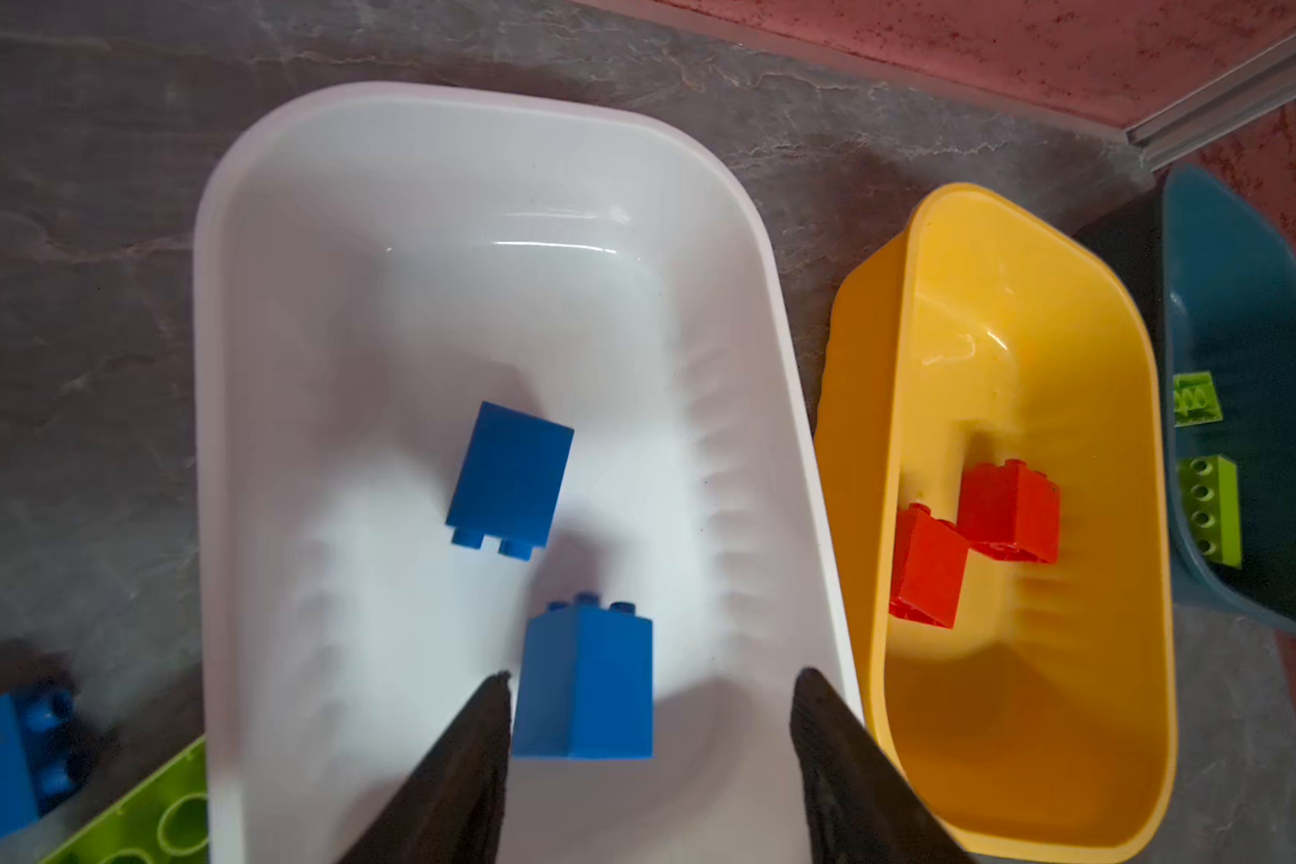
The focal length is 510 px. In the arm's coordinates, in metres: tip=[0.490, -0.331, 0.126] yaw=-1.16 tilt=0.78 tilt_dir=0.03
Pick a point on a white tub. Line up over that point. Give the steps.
White tub: at (374, 197)
Going straight down, the gripper lands at: (575, 646)
Offset right in the image ≈ -0.070 m
Offset up in the image ≈ 0.132 m
Image right, in the arm's axes = (cos(yaw), sin(yaw)) = (cos(-1.16), sin(-1.16)) = (0.399, -0.917)
Image up, in the arm's axes = (-sin(yaw), cos(yaw)) = (0.917, 0.399)
Move = offset right * image right + offset up * image up = -0.070 * (0.399, -0.917) + 0.132 * (0.917, 0.399) = (0.093, 0.117) m
Target = tip + move = (0.490, -0.331) + (0.093, 0.117) = (0.583, -0.214) m
Length of the move = sqrt(0.093^2 + 0.117^2) = 0.149 m
Lined up already (within 0.02 m)? 0.149 >= 0.02, so no
